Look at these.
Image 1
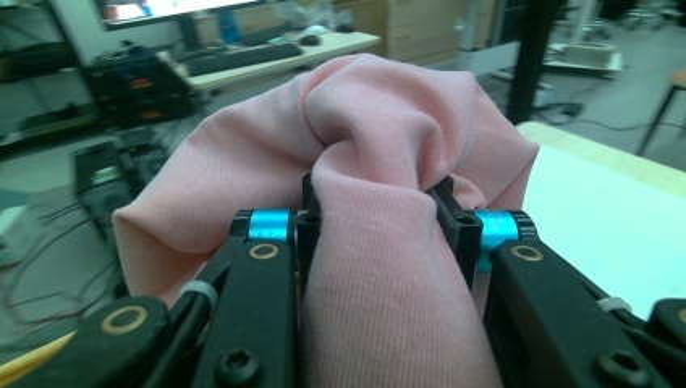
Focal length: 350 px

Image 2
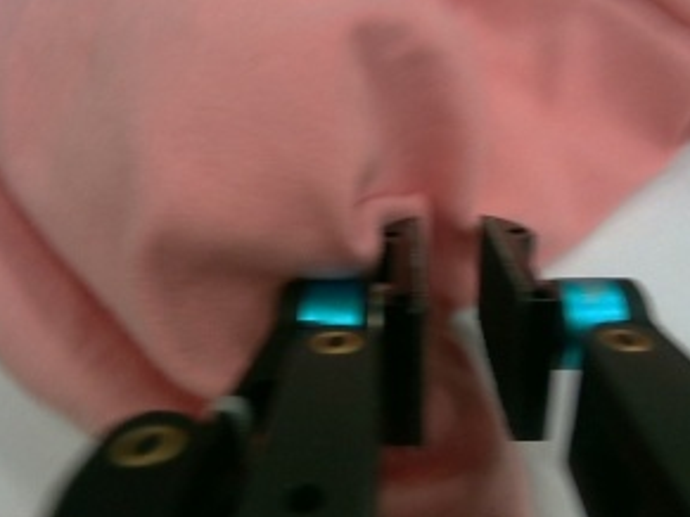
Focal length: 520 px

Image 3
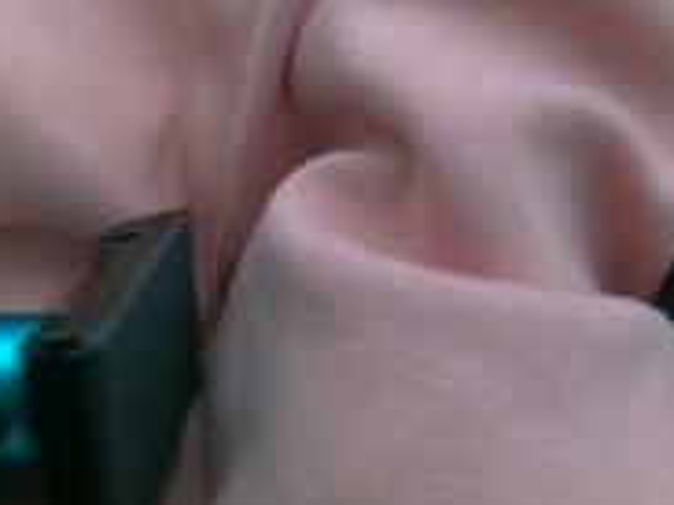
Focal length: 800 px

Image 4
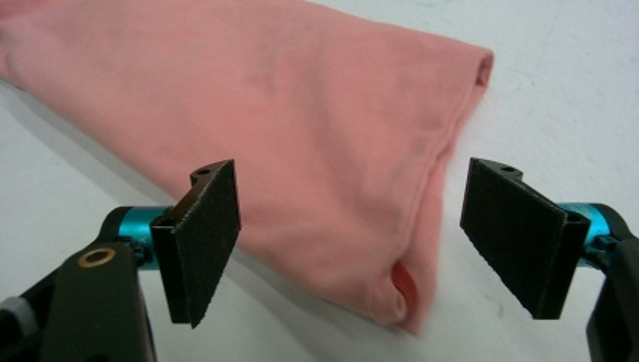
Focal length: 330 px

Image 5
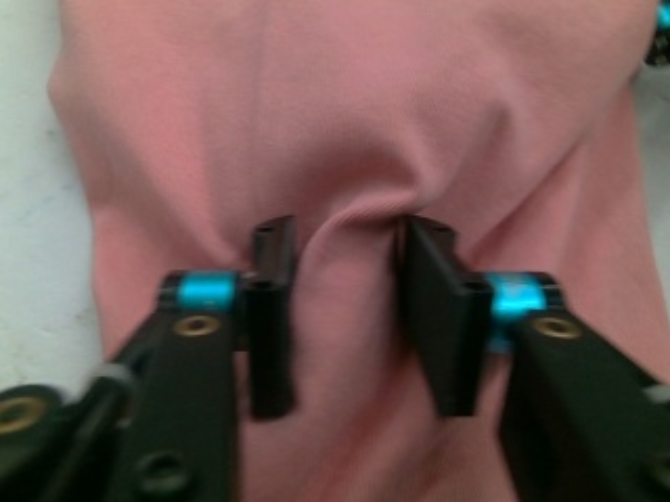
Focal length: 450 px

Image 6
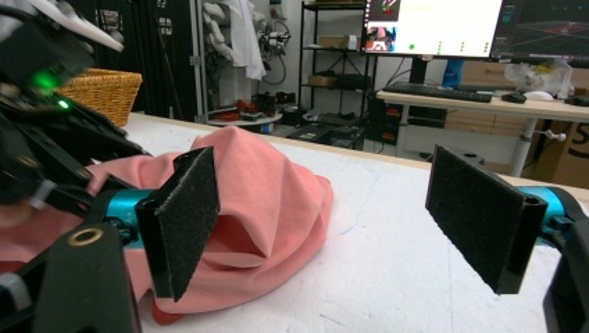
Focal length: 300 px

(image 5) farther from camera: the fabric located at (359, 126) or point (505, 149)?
Point (505, 149) is deeper.

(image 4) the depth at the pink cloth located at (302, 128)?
Its depth is about 15.8 cm.

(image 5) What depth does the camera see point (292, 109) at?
It's 10.5 cm away.

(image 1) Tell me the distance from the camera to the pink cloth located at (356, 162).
The camera is 9.0 cm from the pink cloth located at (356, 162).

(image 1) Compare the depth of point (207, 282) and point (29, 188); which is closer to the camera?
Point (207, 282) is closer to the camera.

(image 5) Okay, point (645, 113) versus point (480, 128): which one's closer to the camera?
That would be point (480, 128).

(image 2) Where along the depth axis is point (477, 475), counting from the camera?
That's 8.5 cm.

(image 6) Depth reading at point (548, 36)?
124.4 cm.

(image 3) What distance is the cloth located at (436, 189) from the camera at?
I'd say 8.3 cm.

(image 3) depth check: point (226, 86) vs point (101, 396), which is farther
Farther: point (226, 86)

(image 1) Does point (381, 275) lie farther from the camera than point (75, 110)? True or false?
False.

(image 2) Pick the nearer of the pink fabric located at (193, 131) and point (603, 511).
Point (603, 511) is the nearer one.

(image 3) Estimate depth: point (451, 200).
Roughly 8.3 cm.

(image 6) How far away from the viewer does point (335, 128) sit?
Estimated at 180.2 cm.

